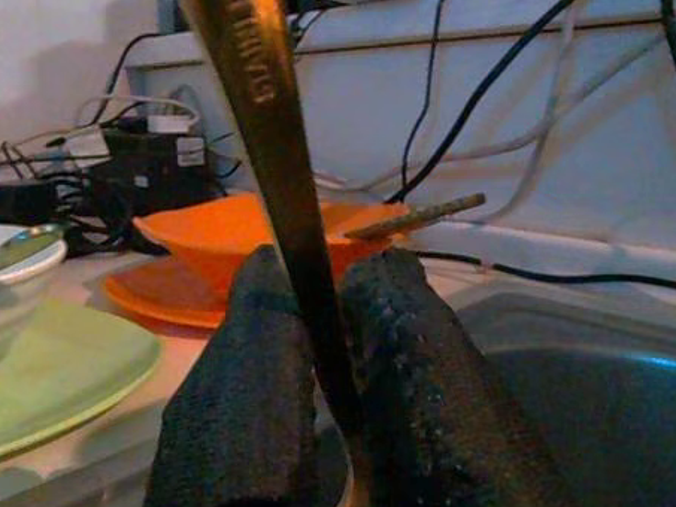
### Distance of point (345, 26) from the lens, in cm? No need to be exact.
56 cm

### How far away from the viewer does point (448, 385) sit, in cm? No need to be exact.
7 cm

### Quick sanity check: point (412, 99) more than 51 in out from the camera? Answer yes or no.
No

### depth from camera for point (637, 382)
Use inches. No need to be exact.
14 in

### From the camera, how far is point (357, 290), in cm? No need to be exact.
9 cm

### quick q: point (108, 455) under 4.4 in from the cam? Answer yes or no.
No

